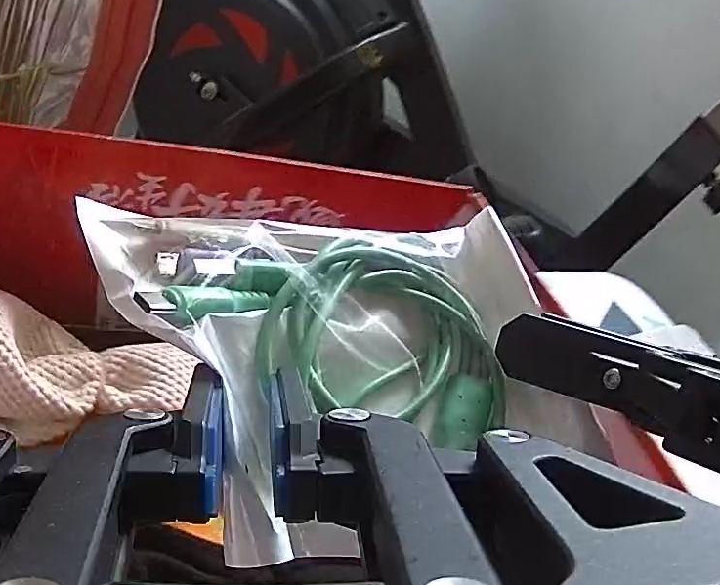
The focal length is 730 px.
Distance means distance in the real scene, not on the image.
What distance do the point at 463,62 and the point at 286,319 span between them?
45.03 inches

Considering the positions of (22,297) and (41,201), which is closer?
(41,201)

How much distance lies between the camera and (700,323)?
1.181 meters

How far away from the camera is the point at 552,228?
97.2 centimetres

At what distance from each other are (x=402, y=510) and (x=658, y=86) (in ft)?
3.682

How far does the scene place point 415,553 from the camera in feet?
0.236

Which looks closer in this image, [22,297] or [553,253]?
[22,297]

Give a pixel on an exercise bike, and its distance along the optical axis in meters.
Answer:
(355,19), 0.970 meters

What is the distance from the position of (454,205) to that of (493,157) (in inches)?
34.11

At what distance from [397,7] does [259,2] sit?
21.7 cm

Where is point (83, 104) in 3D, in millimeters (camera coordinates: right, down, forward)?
(-332, -225, 818)

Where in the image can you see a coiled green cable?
(384,331)

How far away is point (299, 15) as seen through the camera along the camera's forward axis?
3.281 ft

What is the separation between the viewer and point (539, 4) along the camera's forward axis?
1109mm

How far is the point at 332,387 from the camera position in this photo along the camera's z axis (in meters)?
0.163

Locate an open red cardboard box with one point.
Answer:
(22, 175)

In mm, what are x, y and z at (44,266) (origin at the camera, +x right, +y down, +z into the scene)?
(-151, -11, 329)

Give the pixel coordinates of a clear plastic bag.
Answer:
(247, 272)

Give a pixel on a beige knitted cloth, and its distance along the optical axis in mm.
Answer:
(32, 360), 279 mm

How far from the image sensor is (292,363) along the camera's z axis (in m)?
0.159

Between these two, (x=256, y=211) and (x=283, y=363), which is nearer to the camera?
(x=283, y=363)

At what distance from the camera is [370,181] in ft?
1.240
